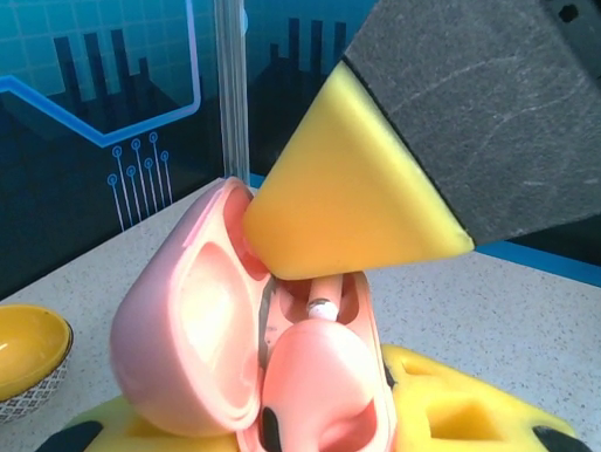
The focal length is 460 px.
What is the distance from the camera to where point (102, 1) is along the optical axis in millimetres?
596

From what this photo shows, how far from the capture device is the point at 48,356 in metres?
0.446

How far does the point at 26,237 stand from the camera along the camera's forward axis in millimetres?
598

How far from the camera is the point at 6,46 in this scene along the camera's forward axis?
1.681 feet

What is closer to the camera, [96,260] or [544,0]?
[544,0]

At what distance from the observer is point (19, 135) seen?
553 millimetres

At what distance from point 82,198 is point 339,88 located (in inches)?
26.38

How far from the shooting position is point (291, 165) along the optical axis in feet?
0.247

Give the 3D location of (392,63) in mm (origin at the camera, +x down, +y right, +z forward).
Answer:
(-24, 13, 65)

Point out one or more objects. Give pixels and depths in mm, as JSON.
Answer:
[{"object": "open salmon-pink charging case", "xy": [186, 331], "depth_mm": 50}]

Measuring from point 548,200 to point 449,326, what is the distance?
0.519 metres

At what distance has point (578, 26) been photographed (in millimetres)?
70

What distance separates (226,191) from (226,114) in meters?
0.818

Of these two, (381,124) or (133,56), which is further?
(133,56)

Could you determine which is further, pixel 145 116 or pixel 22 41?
pixel 145 116

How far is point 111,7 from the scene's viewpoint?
0.610 meters

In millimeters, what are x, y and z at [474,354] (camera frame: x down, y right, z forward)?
(144, 196, 513)

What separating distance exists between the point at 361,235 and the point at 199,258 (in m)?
0.026
